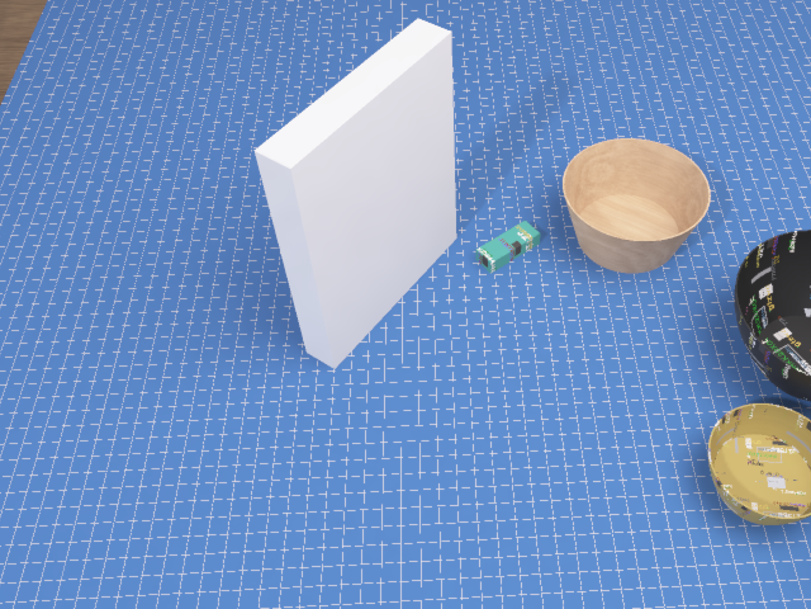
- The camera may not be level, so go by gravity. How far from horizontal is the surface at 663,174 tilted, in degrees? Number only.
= 74
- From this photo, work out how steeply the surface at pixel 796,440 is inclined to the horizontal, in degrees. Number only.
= 69
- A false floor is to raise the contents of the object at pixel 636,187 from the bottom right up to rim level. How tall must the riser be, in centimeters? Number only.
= 5.1
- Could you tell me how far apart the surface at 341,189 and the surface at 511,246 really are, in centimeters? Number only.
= 20.3
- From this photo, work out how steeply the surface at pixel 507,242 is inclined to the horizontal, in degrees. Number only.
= 1
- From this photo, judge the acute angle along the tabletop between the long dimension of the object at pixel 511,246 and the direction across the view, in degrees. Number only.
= 36
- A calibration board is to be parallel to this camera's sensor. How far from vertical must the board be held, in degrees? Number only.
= 51
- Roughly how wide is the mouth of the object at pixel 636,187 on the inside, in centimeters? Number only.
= 11.8
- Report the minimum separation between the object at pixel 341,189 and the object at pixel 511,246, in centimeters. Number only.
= 2.7
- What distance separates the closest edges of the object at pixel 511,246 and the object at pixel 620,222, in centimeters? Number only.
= 2.8
